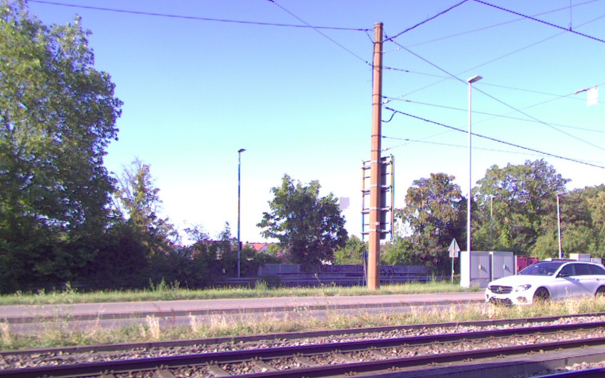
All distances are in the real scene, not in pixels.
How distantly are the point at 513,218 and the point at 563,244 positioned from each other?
125 feet

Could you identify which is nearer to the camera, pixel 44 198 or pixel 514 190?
pixel 44 198

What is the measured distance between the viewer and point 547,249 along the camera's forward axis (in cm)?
3306

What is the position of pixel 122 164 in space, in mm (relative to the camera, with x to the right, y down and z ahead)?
(-14183, -1786, 44283)

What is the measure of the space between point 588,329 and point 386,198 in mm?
12549

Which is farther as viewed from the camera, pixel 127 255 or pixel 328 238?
pixel 328 238

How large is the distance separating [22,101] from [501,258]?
24.6 metres

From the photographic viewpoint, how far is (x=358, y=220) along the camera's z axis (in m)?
24.2

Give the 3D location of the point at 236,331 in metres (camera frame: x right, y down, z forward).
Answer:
(-1.06, 2.23, 8.68)

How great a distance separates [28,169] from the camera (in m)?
25.6

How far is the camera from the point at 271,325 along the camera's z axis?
9.32 meters

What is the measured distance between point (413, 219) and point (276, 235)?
15532 millimetres

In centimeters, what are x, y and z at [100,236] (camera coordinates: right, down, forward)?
(-1097, 255, 3020)

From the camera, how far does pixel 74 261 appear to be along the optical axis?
28247mm

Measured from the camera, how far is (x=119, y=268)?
2978 cm

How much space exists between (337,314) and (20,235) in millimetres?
24733

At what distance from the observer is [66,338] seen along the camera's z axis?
26.3 ft

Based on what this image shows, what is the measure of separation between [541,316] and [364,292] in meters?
7.31

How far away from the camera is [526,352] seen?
23.1ft

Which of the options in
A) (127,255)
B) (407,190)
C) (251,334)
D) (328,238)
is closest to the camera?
(251,334)

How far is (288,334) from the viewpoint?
29.3ft

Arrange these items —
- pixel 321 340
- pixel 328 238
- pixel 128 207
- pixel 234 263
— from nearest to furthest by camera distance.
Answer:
1. pixel 321 340
2. pixel 234 263
3. pixel 328 238
4. pixel 128 207

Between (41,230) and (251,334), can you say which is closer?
(251,334)
